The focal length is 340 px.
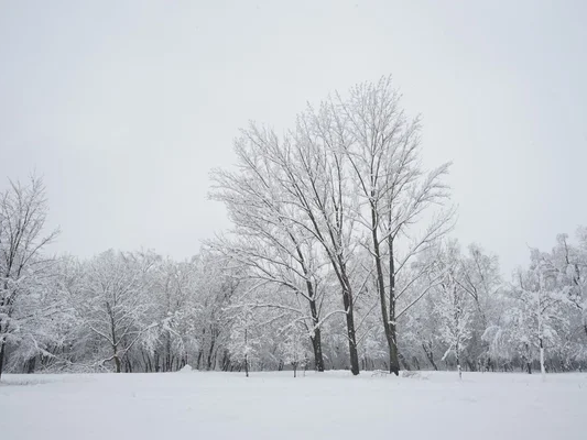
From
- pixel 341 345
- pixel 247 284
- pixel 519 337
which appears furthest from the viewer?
pixel 341 345

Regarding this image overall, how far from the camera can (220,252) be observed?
702 inches

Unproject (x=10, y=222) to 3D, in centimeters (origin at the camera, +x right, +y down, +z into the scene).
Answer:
(-1629, 15, 2017)

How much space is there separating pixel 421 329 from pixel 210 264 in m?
32.1

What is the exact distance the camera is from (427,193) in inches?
608

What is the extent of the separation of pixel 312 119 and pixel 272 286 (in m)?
16.5

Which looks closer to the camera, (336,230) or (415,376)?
(415,376)

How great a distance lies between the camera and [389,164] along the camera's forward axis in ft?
51.7

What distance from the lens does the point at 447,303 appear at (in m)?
20.7

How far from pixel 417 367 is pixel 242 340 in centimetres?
3174

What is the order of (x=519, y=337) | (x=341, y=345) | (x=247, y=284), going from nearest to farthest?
(x=519, y=337)
(x=247, y=284)
(x=341, y=345)

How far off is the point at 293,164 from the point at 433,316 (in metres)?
31.2

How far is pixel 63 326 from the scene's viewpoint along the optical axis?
20709 millimetres

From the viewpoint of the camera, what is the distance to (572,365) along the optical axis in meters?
34.5

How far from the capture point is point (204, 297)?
3961 centimetres

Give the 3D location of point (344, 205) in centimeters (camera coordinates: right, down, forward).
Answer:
(254, -75, 1707)

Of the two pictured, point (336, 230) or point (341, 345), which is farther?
point (341, 345)

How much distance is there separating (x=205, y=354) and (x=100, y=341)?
37.2 feet

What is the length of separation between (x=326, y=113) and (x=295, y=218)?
5531 mm

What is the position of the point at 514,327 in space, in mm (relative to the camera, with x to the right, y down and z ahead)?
(18306, 8856, 28022)

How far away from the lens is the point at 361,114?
16088 mm

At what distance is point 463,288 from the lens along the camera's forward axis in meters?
36.3

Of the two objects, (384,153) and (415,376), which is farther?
(384,153)
